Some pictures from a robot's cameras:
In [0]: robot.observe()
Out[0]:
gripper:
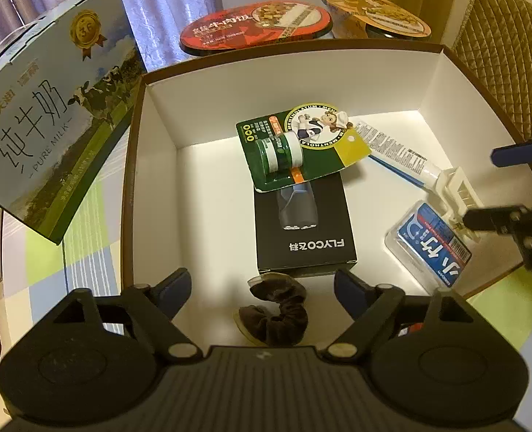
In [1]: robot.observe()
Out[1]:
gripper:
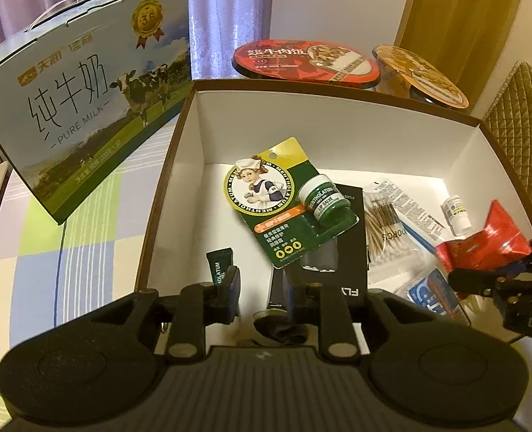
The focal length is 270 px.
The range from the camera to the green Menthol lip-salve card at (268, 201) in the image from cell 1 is 24.5 cm.
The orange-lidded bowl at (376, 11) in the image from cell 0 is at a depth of 32.0 cm.
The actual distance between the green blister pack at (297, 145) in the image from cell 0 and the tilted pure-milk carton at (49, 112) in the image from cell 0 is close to 26.1 cm.
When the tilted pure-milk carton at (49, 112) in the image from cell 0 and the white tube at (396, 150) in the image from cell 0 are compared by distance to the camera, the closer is the tilted pure-milk carton.
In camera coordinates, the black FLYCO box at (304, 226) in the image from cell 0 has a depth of 22.1 cm.
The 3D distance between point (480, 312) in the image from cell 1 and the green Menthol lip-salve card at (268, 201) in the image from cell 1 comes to 25.9 cm.
